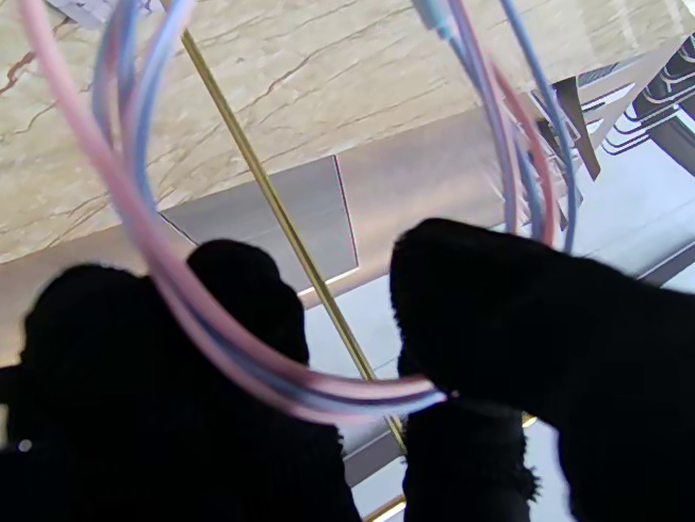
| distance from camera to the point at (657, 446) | 56 millimeters |
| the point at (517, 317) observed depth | 72 millimeters |
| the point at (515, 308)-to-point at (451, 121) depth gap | 646 millimeters |
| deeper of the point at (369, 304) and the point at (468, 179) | The point at (468, 179) |
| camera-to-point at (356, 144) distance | 624 millimeters |
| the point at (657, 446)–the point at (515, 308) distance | 22 millimeters |
